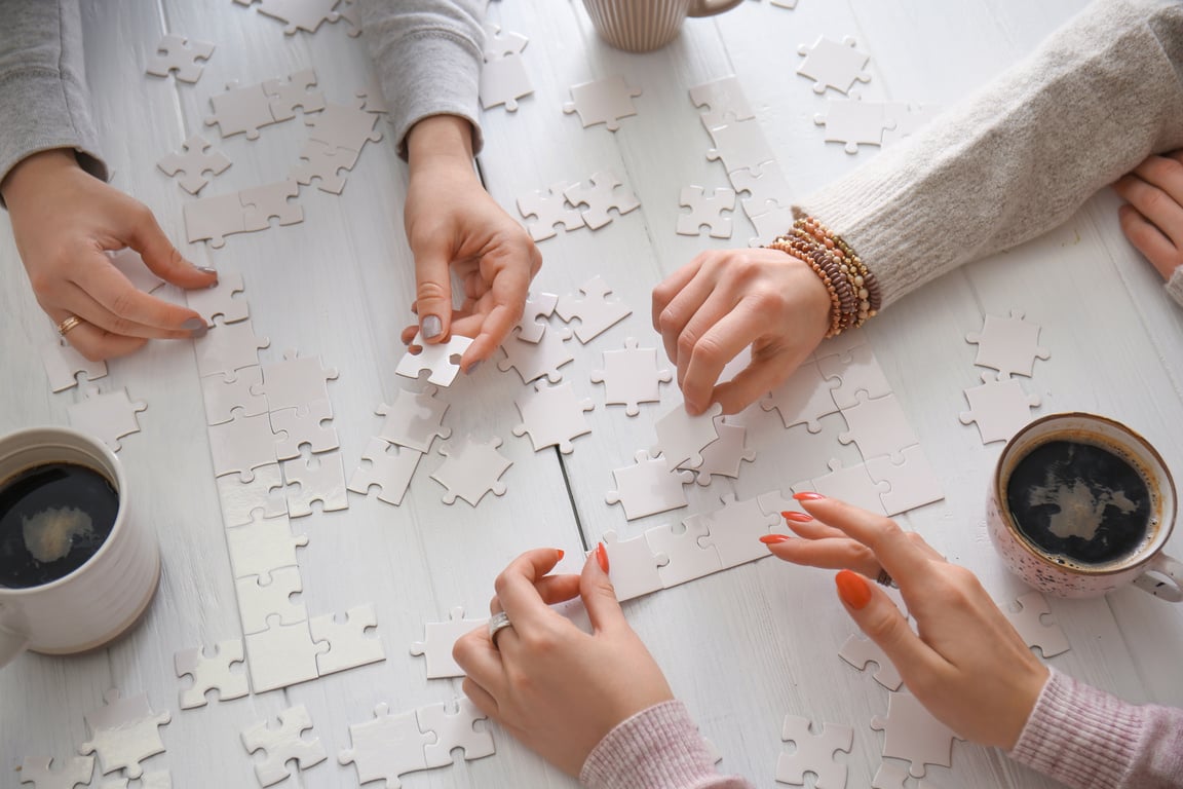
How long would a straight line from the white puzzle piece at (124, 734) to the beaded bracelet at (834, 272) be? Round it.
43 cm

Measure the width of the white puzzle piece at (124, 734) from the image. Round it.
4 cm

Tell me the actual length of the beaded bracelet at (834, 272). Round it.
6 cm

